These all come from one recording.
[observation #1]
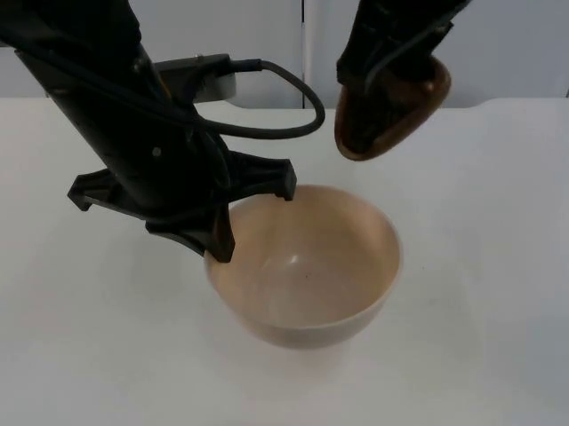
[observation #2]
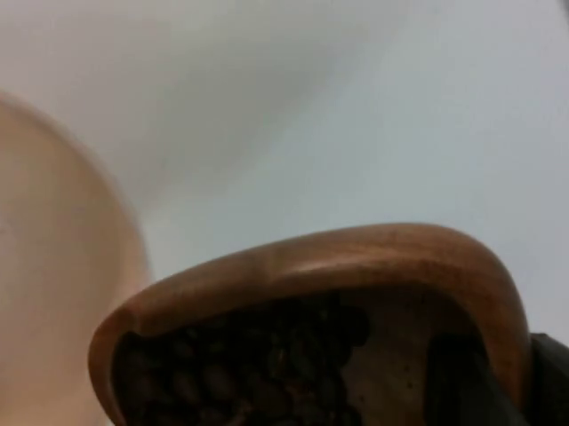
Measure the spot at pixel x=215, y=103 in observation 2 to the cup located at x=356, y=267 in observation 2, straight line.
Straight line: 259mm.

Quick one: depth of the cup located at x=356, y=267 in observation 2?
92mm or so.

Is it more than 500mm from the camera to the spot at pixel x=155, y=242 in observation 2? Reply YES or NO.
NO

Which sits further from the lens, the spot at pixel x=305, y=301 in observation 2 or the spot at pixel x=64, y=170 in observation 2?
Probably the spot at pixel x=64, y=170 in observation 2.

